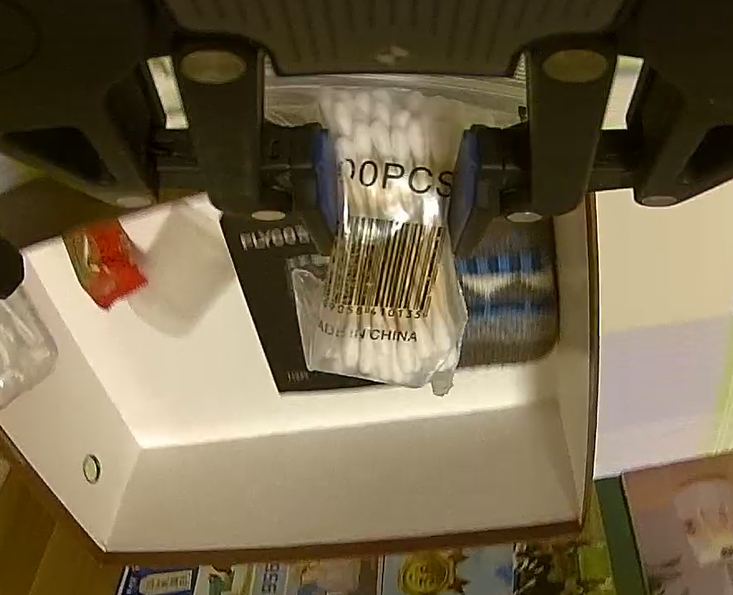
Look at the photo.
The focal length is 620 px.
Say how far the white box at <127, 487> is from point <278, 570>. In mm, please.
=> Around 168 mm
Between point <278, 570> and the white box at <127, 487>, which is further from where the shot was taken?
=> Point <278, 570>
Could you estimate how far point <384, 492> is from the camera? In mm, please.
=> Around 391 mm
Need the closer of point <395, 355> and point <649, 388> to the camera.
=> Point <395, 355>
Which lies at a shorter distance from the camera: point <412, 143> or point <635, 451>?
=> Point <412, 143>
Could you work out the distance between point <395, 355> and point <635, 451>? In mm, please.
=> Around 377 mm
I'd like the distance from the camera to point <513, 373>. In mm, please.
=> Around 415 mm
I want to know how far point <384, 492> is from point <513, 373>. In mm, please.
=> Around 120 mm
